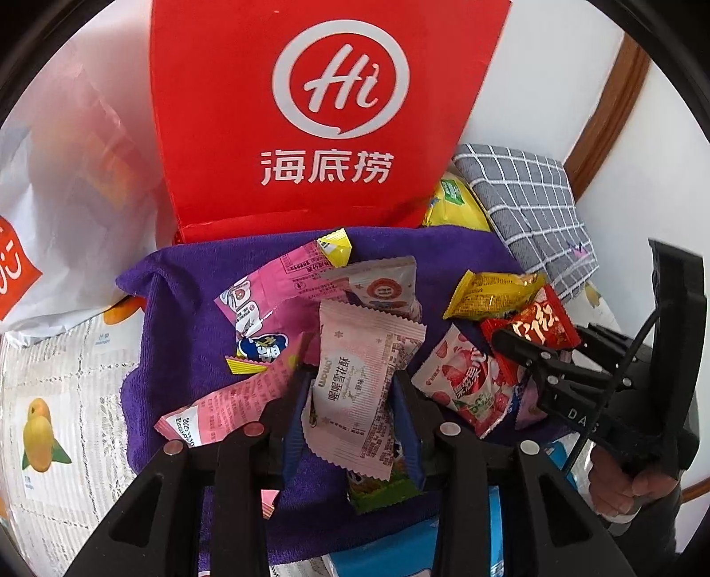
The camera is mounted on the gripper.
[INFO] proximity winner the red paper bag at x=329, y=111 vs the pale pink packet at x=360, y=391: The pale pink packet
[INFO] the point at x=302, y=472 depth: 138 mm
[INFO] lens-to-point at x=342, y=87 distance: 123 mm
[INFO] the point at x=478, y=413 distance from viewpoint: 163 mm
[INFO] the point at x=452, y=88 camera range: 137 mm
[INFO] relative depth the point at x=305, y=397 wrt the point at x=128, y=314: -73 mm
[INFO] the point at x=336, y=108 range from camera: 135 mm
